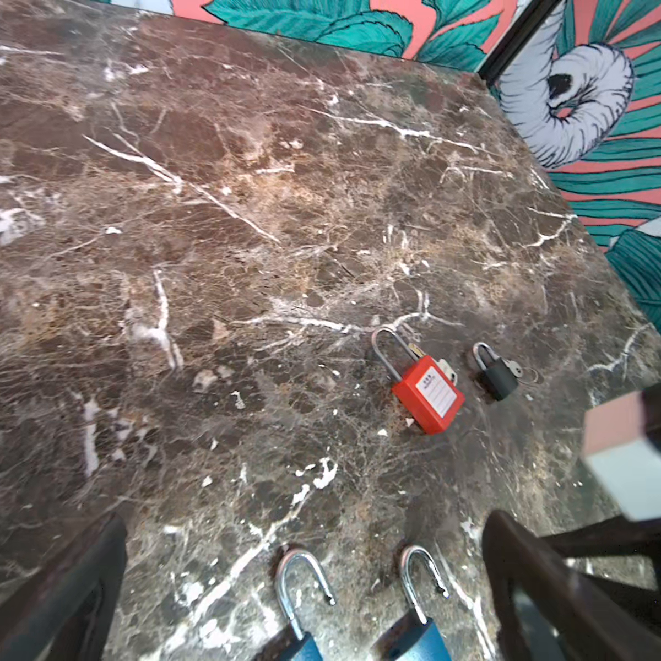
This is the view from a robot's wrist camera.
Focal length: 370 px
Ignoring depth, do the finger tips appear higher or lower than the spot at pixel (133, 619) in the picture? Higher
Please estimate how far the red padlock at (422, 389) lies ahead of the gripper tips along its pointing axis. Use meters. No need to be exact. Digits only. 0.17
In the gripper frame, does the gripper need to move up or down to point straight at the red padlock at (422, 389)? down
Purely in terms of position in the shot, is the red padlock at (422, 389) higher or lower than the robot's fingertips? Higher
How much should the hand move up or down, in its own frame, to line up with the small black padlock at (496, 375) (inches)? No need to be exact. 4 down
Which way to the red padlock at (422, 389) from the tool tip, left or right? right
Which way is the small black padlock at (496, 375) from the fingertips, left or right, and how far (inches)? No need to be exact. 7 right
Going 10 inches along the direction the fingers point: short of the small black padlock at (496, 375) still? No
